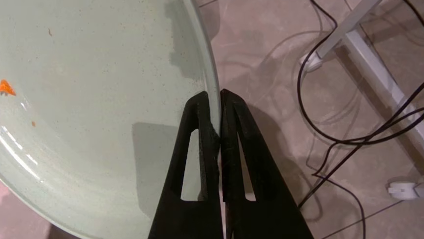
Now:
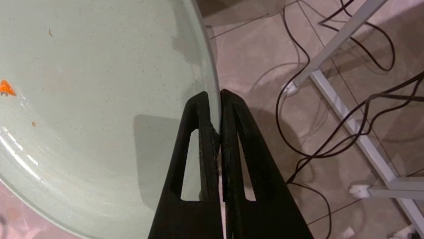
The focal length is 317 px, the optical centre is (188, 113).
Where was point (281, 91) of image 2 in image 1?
[301, 65]
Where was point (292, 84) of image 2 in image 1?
[314, 55]
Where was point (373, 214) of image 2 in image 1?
[418, 219]
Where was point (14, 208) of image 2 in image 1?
out of view
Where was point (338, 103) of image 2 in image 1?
[380, 74]
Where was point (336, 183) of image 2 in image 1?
[370, 181]
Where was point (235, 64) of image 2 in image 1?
[242, 33]
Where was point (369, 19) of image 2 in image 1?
out of view
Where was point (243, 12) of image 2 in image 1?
out of view
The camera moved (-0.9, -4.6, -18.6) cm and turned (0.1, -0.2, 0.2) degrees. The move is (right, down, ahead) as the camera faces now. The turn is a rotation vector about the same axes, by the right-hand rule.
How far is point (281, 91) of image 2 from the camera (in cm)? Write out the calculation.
Match in image 1: (301, 65)
Lens distortion: small
Without the rotation = (301, 65) rotated by (-0.1, 0.2, -0.2) degrees = (302, 65)
Shift in y = 65 - 91 = -26 px
Pixels from centre = 65 - 113 = -48 px
Depth = (focal length * move down - pixels from centre * move ahead) / shift = (317 * (-4.6) - (-48) * (-18.6)) / (-26) = (-1458.2 - 892.8) / (-26) = -2351 / (-26) = 90.4 cm
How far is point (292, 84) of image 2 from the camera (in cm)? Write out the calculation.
Match in image 1: (314, 55)
Lens distortion: small
Without the rotation = (314, 55) rotated by (-0.1, 0.2, -0.2) degrees = (315, 55)
Shift in y = 55 - 84 = -29 px
Pixels from centre = 55 - 113 = -58 px
Depth = (focal length * move down - pixels from centre * move ahead) / shift = (317 * (-4.6) - (-58) * (-18.6)) / (-29) = (-1458.2 - 1078.8) / (-29) = -2537 / (-29) = 87.5 cm
